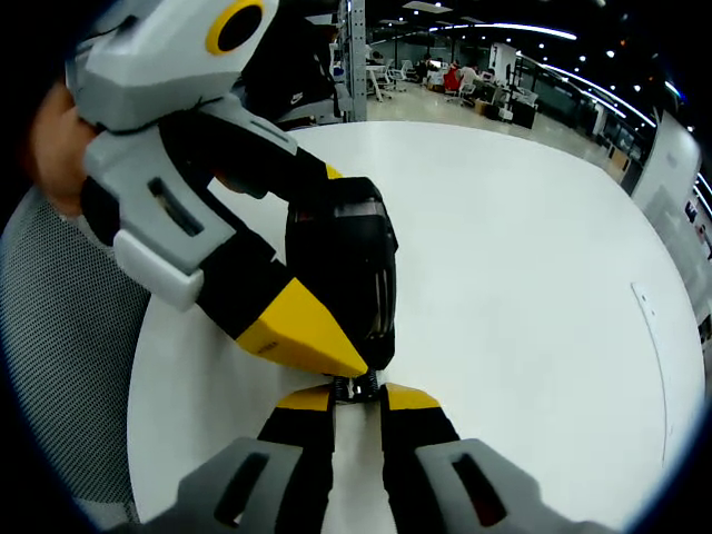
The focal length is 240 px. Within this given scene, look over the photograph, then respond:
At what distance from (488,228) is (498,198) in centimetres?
7.1

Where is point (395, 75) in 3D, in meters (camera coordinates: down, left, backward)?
(-4.756, -0.854, -4.037)

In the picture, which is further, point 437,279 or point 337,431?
point 437,279

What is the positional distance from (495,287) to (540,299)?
46 mm

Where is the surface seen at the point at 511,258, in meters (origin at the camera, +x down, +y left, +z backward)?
(-0.015, -0.138, -0.182)

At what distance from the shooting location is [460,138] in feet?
1.19

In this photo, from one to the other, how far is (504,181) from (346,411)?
330mm

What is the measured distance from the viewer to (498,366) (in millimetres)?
127

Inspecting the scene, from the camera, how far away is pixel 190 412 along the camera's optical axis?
109 millimetres

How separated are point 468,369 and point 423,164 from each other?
26.0 cm

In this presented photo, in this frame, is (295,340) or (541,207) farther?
(541,207)

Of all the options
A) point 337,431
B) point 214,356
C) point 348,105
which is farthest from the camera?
point 348,105

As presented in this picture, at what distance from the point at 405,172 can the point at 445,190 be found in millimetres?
56

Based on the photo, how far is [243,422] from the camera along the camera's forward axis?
11.0 centimetres

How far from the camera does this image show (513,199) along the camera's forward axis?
0.786 ft

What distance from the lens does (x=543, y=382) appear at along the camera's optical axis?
0.12m

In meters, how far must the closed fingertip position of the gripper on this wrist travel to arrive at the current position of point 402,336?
0.04

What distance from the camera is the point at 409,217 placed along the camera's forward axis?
0.21m

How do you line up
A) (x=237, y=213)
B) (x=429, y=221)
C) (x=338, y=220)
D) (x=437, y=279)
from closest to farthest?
1. (x=338, y=220)
2. (x=437, y=279)
3. (x=429, y=221)
4. (x=237, y=213)

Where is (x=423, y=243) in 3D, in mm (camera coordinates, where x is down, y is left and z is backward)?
(-27, -54, -194)

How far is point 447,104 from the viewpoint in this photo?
3373 mm

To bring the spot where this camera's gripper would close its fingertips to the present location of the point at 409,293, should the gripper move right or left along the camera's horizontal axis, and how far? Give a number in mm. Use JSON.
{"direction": "right", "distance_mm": 32}

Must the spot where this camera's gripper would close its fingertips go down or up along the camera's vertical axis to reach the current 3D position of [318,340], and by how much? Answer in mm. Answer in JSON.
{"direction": "up", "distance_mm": 41}

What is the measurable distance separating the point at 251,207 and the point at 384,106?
12.851 ft

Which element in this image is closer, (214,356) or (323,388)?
(323,388)

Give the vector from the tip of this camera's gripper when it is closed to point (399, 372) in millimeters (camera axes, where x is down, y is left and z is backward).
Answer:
(-4, -20, -6)

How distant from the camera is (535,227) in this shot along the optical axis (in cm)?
20.9
